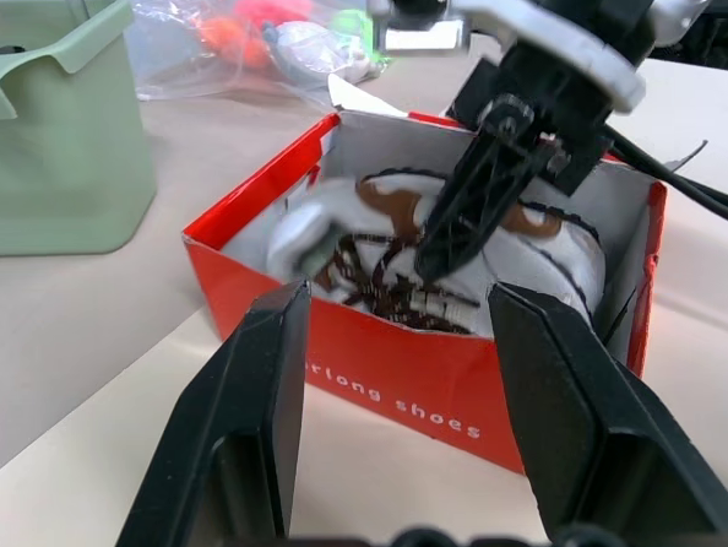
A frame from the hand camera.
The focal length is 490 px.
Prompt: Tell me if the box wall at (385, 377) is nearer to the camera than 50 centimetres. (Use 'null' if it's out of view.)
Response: yes

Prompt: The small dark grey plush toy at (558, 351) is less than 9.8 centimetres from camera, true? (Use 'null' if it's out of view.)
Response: null

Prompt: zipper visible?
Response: no

